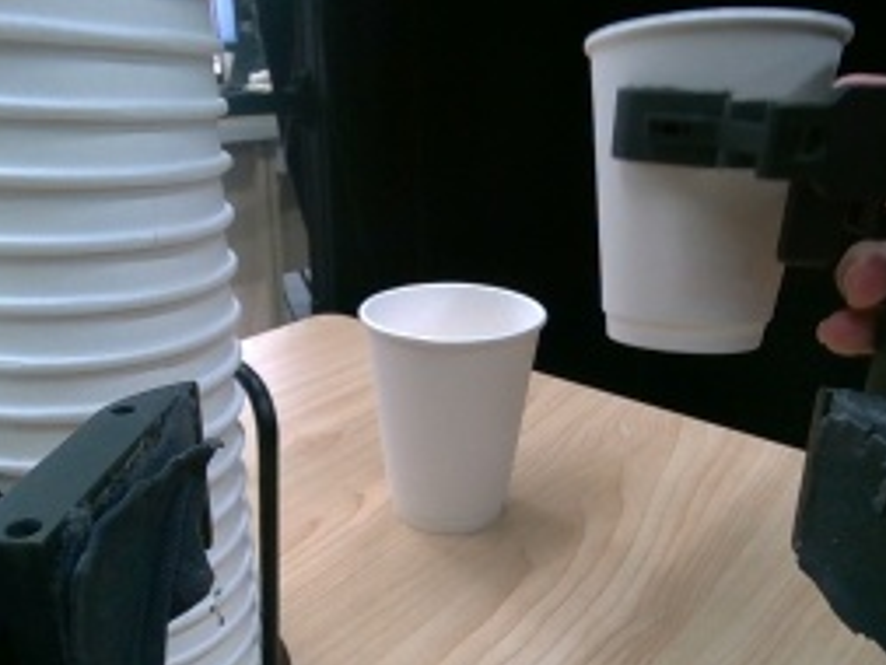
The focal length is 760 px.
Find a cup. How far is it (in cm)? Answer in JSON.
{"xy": [450, 376], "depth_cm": 33.8}
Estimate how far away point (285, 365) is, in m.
0.59
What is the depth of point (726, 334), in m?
0.27
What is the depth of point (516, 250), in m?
1.41
